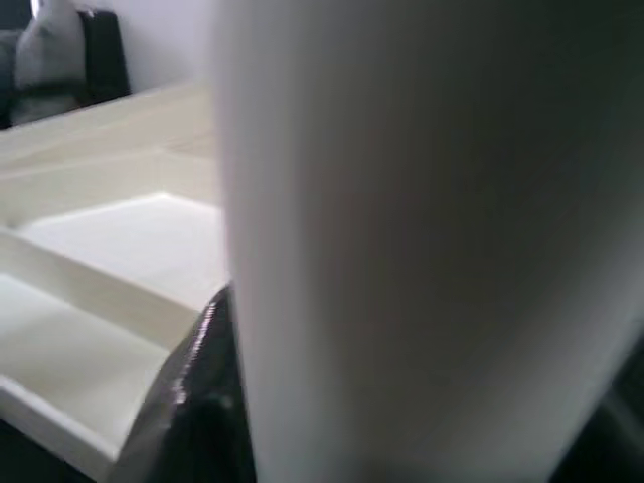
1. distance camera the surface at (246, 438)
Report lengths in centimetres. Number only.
6.0
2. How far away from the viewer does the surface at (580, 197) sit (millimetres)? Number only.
47
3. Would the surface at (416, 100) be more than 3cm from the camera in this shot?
Yes.
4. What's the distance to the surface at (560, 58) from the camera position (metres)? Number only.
0.040
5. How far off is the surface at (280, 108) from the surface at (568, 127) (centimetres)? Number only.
3.1
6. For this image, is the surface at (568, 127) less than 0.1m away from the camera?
Yes.
